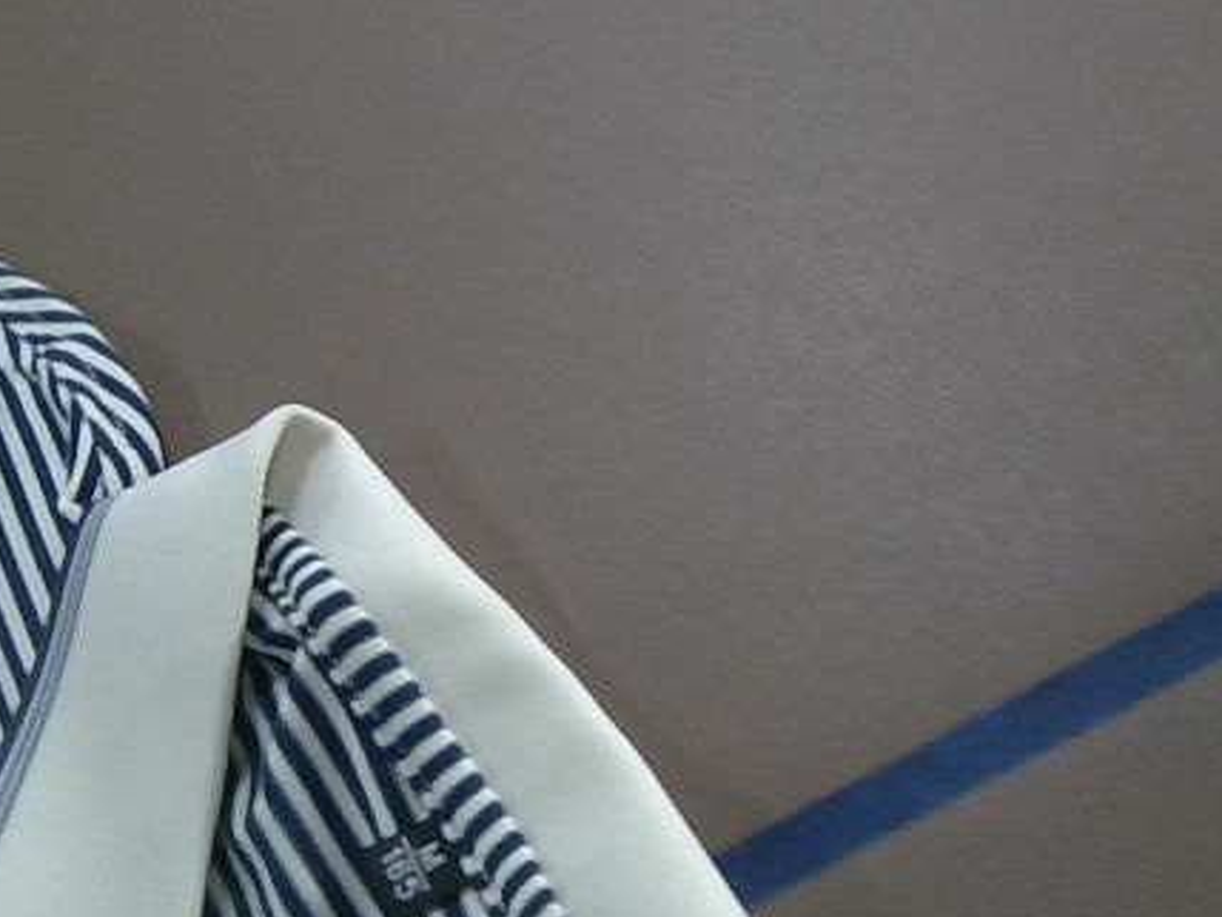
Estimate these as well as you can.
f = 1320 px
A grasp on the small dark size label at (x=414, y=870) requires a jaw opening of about 0.015 m.
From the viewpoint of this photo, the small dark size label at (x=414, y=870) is 0.203 m away.
